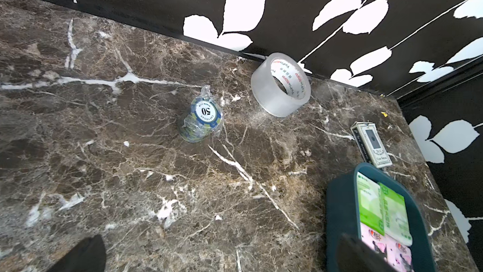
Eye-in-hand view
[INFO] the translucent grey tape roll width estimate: 9.2 cm
